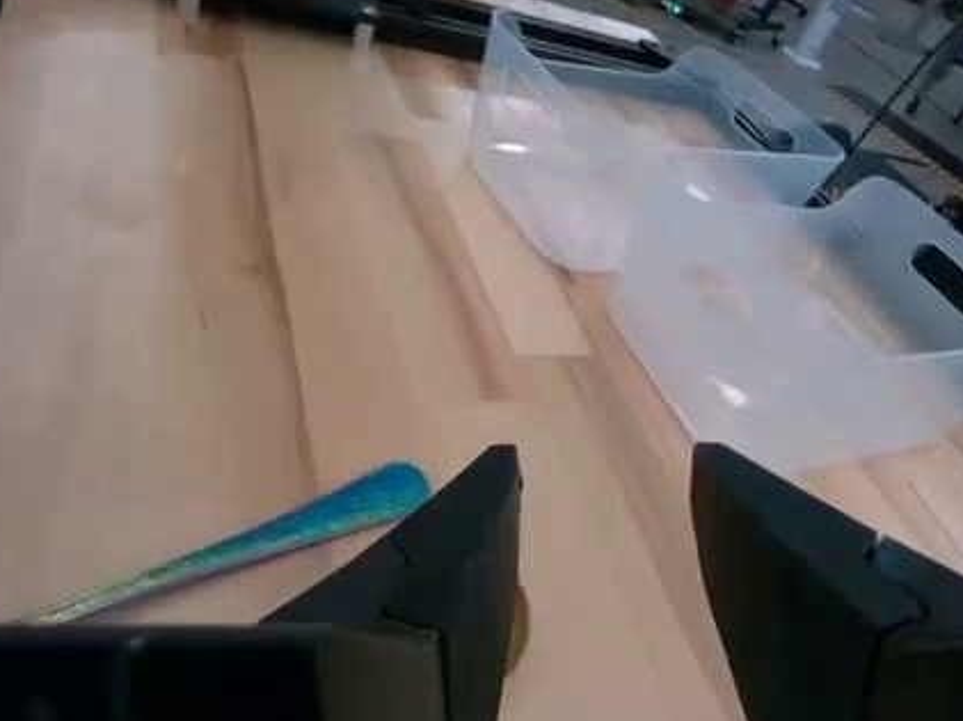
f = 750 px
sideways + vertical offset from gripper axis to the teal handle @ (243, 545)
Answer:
0.099m to the left, then 0.075m down
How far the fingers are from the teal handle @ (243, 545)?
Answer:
Roughly 0.151m
